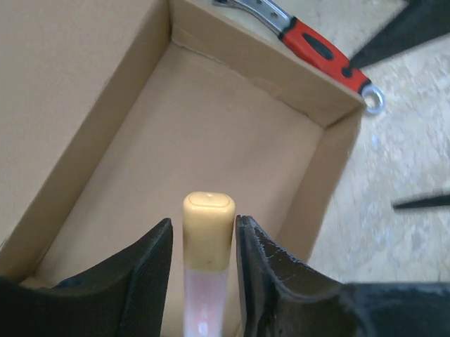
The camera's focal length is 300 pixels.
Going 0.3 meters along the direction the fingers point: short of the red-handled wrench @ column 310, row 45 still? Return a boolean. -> False
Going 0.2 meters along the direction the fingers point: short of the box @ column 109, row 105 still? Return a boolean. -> False
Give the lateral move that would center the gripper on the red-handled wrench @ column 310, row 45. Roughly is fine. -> Around 0.10 meters right.
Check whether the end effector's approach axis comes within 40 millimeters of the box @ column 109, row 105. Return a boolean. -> False
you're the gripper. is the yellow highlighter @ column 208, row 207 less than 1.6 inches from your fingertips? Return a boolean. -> True
